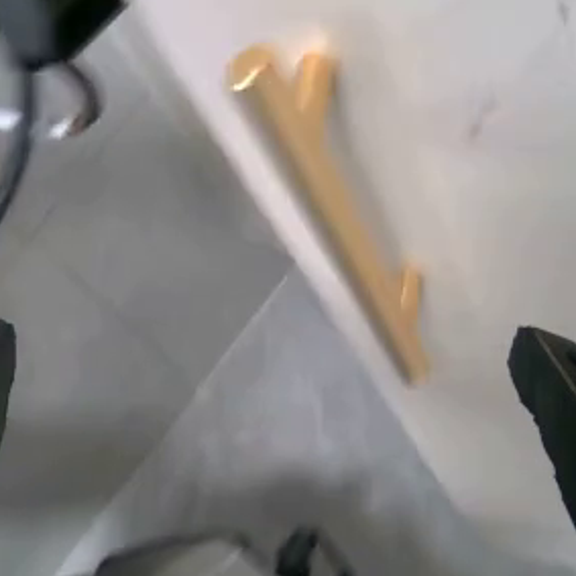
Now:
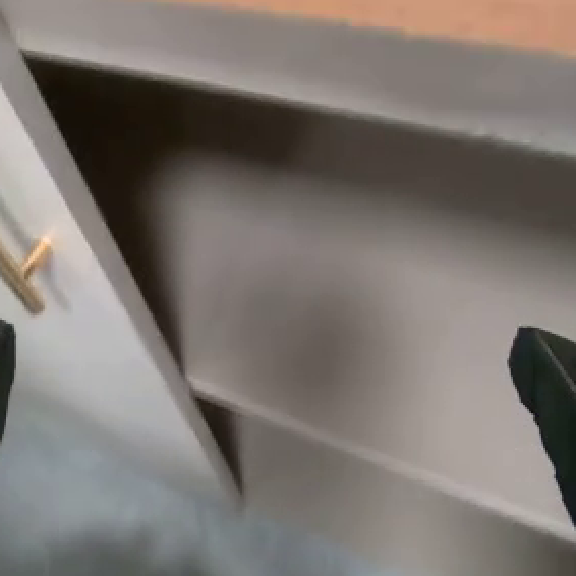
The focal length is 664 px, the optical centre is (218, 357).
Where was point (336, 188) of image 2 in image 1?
out of view
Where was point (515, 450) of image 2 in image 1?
out of view
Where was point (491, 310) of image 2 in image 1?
out of view
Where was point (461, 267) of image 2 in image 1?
out of view
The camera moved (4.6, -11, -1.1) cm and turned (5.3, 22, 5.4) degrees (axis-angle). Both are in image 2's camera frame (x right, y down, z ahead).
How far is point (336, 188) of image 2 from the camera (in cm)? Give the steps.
In image 1: out of view, so can't triangulate
Estimated depth ~ 57.0 cm
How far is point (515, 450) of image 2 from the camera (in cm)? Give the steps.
In image 1: out of view, so can't triangulate
Estimated depth ~ 43.5 cm
